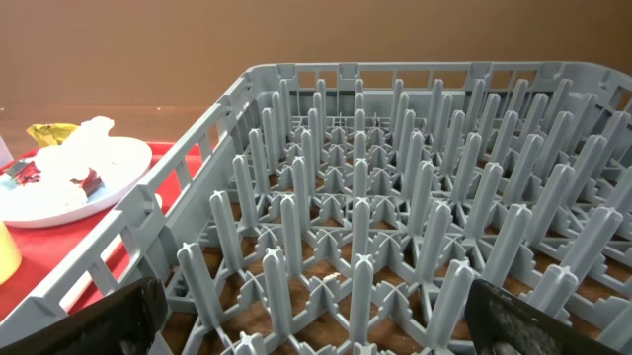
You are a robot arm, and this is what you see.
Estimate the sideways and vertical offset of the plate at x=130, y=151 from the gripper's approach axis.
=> left by 0.252 m / down by 0.079 m
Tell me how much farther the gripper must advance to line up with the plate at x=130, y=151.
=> approx. 0.338 m
